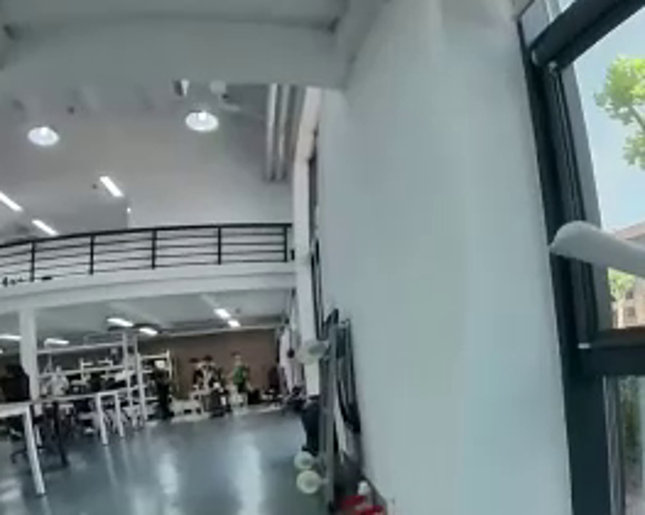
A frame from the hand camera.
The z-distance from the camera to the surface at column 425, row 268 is 3.1 ft.
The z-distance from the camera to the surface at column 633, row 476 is 1.9 ft.
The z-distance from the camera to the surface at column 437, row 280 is 2.9 ft.
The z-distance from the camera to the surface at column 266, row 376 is 21.3 ft.
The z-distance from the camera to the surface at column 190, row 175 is 20.4 ft.
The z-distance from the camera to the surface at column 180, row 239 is 20.6 ft.
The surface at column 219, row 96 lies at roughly 18.6 ft from the camera.
